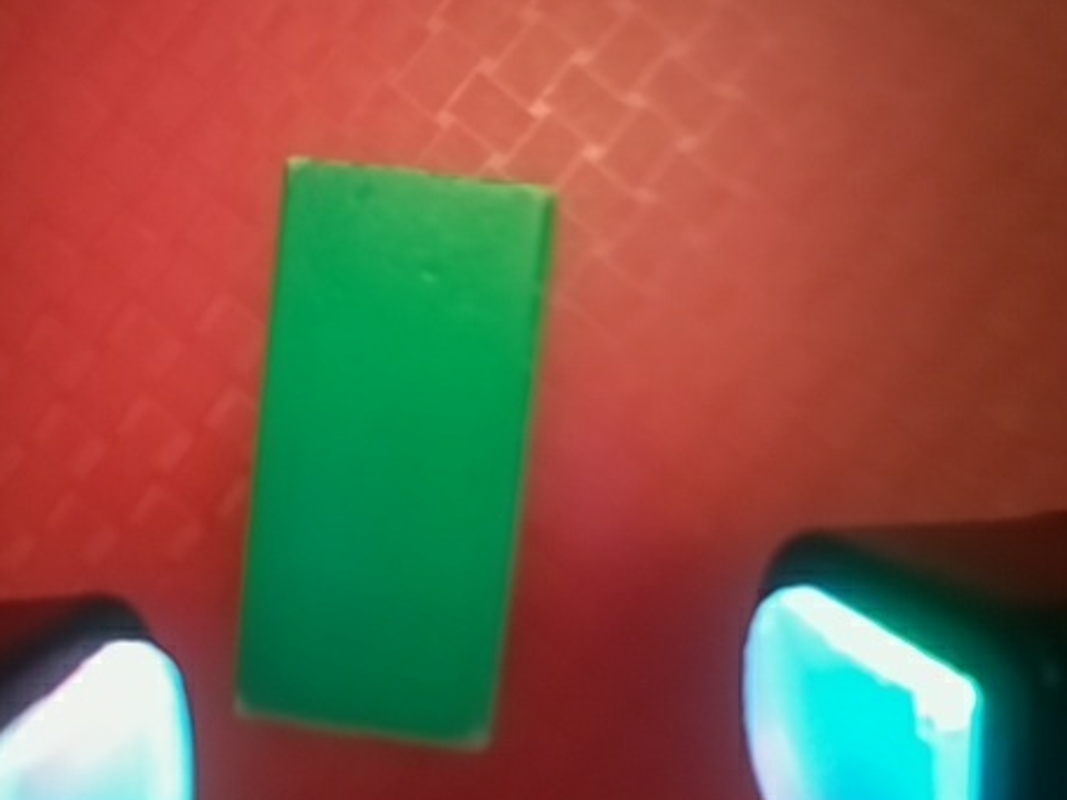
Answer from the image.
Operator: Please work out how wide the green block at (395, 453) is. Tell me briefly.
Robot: It's about 2.9 cm across.
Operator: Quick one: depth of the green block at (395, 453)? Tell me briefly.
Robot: Roughly 8.4 cm.
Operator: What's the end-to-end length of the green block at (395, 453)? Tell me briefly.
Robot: Roughly 6.1 cm.
